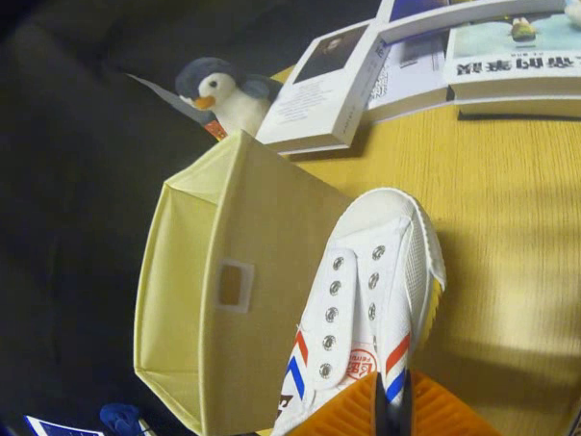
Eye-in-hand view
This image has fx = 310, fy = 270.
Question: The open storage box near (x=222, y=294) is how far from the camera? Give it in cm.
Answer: 20.9 centimeters from the camera.

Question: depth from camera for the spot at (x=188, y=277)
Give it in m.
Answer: Around 0.381 meters.

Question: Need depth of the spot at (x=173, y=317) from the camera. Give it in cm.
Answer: That's 35.2 centimeters.

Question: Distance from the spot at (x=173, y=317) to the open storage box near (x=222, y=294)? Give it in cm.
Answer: I get 18.9 centimeters.

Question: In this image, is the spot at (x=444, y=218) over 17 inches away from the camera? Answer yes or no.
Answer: No

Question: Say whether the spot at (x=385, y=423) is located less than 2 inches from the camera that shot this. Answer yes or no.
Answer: No

